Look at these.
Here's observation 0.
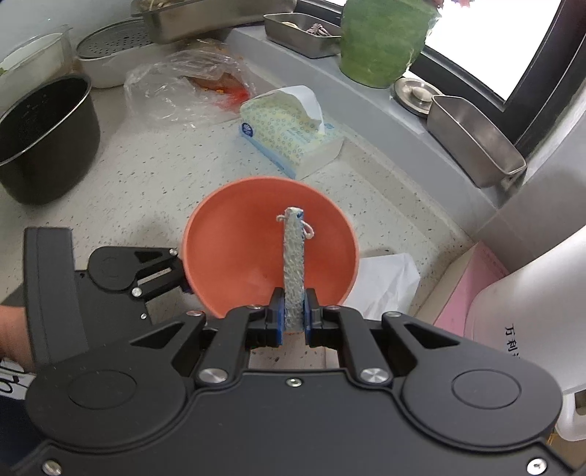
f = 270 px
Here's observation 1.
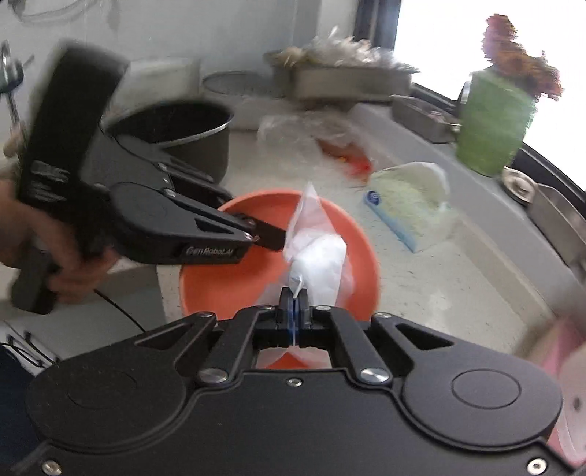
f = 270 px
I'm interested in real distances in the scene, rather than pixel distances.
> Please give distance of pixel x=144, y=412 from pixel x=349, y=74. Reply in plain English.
Roughly 0.568 metres.
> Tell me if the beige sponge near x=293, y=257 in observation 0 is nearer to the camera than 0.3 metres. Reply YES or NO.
YES
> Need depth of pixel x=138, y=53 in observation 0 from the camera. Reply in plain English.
It's 0.364 metres away.
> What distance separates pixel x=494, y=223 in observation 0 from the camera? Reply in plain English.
Maybe 0.264 metres.
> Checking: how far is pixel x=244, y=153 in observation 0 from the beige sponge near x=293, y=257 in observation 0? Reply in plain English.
Looks like 0.278 metres.
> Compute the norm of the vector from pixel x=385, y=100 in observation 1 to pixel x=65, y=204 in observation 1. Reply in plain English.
I'd say 0.613 metres.
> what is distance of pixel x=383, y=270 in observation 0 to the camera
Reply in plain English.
Close to 0.266 metres.
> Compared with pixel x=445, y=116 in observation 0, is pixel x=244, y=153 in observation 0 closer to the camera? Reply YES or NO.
NO
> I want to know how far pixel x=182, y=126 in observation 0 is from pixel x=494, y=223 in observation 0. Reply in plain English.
Somewhere around 0.459 metres.
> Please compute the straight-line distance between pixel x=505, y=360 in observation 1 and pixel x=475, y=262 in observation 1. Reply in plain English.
About 0.370 metres, straight-line.
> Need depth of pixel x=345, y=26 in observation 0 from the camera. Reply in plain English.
Estimated at 0.278 metres.
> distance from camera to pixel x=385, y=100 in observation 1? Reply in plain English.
Around 0.537 metres.
